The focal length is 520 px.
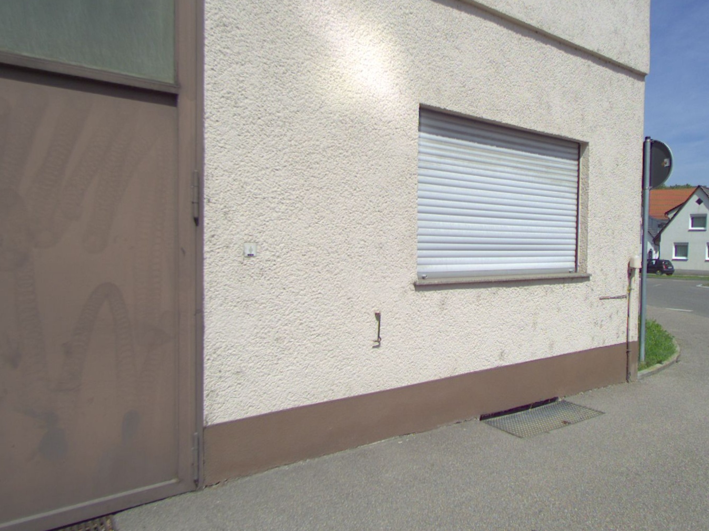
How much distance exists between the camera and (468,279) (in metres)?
4.05

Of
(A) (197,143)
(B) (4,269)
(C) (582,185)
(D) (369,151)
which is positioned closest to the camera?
(B) (4,269)

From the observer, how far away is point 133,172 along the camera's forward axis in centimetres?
277

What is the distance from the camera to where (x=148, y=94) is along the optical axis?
2.78m

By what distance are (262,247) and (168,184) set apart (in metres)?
0.63

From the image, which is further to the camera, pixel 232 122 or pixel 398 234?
pixel 398 234

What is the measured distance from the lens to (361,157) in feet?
11.7

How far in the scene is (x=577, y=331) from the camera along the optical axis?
4.92 m

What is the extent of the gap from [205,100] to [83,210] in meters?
0.82

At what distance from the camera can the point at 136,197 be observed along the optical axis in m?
2.78

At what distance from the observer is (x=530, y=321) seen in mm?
4582

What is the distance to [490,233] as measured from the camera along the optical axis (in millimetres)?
4378

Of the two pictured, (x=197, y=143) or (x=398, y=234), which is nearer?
(x=197, y=143)

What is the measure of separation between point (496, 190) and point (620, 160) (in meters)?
1.83

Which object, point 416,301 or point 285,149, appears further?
point 416,301

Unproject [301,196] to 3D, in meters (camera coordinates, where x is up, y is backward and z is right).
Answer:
(0.42, -3.32, -0.32)

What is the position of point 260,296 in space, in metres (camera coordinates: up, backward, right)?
(-0.18, -3.19, -0.56)

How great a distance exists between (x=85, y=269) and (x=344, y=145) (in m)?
1.68

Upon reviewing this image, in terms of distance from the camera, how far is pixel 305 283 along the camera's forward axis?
11.0ft

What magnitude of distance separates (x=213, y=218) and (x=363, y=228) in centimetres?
101

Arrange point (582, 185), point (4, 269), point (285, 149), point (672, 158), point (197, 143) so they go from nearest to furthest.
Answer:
point (4, 269), point (197, 143), point (285, 149), point (582, 185), point (672, 158)

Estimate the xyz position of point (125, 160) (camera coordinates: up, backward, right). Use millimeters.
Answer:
(514, -2754, -1154)

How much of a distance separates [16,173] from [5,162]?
2.2 inches
